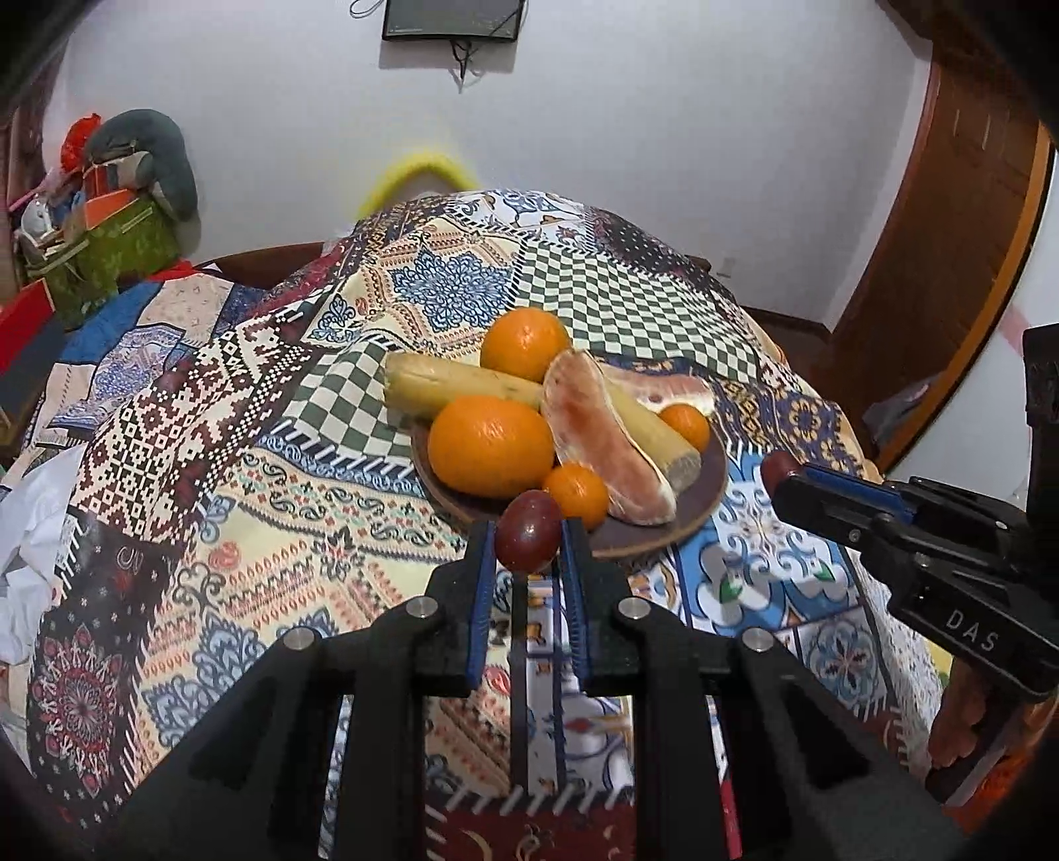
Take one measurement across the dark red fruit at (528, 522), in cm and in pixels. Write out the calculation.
True size: about 2.6 cm
Opposite edges: (525, 573), (531, 490)
Size in the image = sqrt((531 - 525)^2 + (573 - 490)^2) = 83 px
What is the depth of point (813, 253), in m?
1.499
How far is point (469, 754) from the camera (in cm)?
12.0
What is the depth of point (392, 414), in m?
0.254
